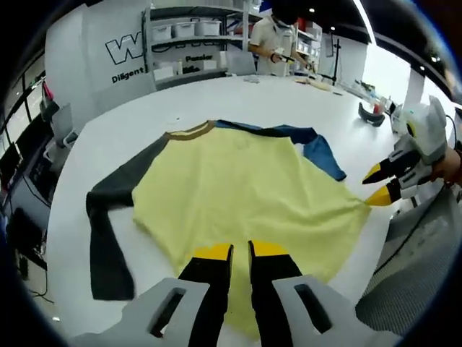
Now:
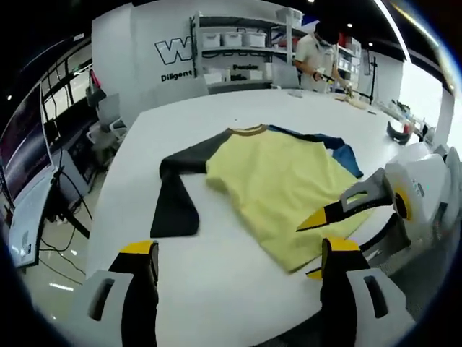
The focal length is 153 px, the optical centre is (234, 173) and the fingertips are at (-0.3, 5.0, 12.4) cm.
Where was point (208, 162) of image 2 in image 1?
[135, 190]
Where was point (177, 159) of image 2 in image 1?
[103, 188]
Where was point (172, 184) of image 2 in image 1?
[98, 230]
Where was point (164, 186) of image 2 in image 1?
[92, 232]
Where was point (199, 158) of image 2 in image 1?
[128, 184]
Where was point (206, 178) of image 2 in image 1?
[133, 217]
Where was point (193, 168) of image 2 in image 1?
[119, 200]
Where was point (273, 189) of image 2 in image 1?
[221, 222]
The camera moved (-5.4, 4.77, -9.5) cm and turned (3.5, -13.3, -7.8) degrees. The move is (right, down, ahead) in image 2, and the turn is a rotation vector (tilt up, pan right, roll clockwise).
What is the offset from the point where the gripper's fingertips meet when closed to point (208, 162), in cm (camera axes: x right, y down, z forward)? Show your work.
Same point in image 1: (135, 190)
Lens distortion: too large to triangulate
Depth by eye ~ 33.5 cm
Right of the camera = (x - centre x) * depth / focal length = (208 - 234) * 33.5 / 153 = -5.7 cm
Down from the camera = (y - centre y) * depth / focal length = (162 - 173) * 33.5 / 153 = -2.4 cm
From the fingertips = (right, down, depth) - fingertips = (-5.7, -2.4, 33.5) - (-0.3, 5.0, 12.4) = (-5.4, -7.4, 21.1) cm
Is that point where the fingertips would close? no
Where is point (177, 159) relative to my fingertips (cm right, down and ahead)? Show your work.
Same point in image 1: (103, 188)
Lens distortion: too large to triangulate
Depth by eye ~ 32.5 cm
Right of the camera ~ -12.8 cm
Down from the camera ~ -3.1 cm
From the fingertips = (right, down, depth) - fingertips = (-12.8, -3.1, 32.5) - (-0.3, 5.0, 12.4) = (-12.5, -8.1, 20.1) cm
Is that point where the fingertips would close? no
